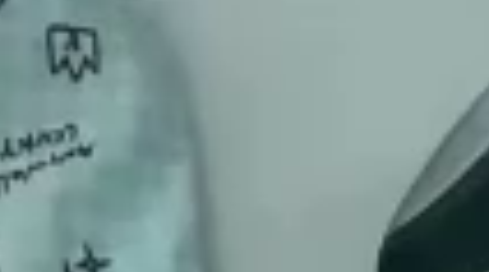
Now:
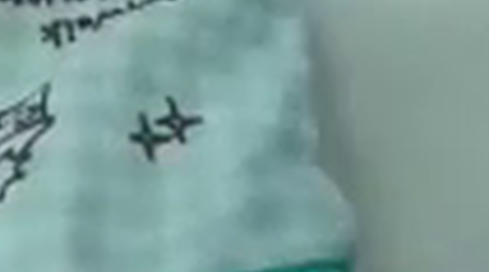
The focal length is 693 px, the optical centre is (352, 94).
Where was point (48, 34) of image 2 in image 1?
out of view
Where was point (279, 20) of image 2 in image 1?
[171, 170]
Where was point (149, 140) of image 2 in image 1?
out of view
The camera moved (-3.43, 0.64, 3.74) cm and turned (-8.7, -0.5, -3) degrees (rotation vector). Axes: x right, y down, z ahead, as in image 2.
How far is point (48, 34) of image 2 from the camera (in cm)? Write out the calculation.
In image 1: out of view, so can't triangulate
Depth by eye ≈ 14.8 cm
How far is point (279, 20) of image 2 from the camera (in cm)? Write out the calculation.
In image 1: (171, 170)
Lens distortion: small
With the camera's turn undone = (171, 170) rotated by (8.7, 0.5, 3) degrees = (177, 55)
Parallax in x = 177 - 279 = -102 px
Pixels from centre = 177 - 352 = -175 px
Depth = (focal length × move right - pixels from centre × move ahead) / parallax = (693 × (-3.43) - (-175) × 3.74) / (-102) = (-2376.99 - (-654.5)) / (-102) = -1722.49 / (-102) = 16.9 cm
